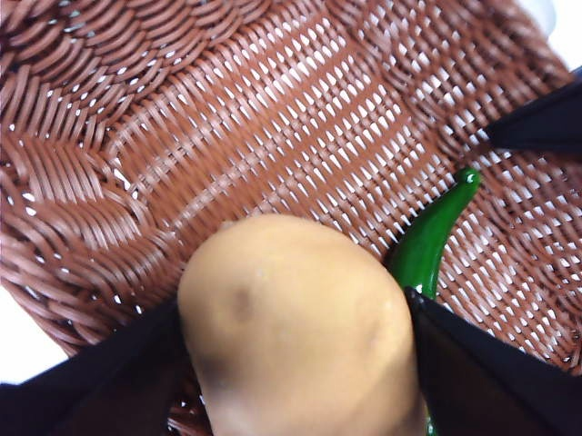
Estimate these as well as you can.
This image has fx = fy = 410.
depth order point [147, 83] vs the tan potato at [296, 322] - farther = Point [147, 83].
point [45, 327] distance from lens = 13 centimetres.
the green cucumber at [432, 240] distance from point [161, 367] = 14 centimetres.
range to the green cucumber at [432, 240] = 20 centimetres.
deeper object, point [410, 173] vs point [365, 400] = Point [410, 173].
